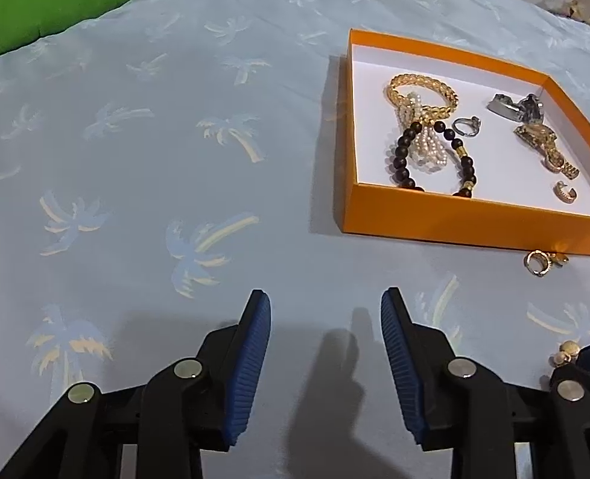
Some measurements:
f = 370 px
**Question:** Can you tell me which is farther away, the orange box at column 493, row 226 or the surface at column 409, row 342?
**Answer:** The orange box at column 493, row 226

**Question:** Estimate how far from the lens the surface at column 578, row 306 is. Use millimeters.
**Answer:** 152 mm

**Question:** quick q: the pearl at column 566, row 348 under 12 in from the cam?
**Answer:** Yes

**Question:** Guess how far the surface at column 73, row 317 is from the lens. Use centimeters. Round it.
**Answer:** 14 cm

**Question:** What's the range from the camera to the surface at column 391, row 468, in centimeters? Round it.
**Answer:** 11 cm

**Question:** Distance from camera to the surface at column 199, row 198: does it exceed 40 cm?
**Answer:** No

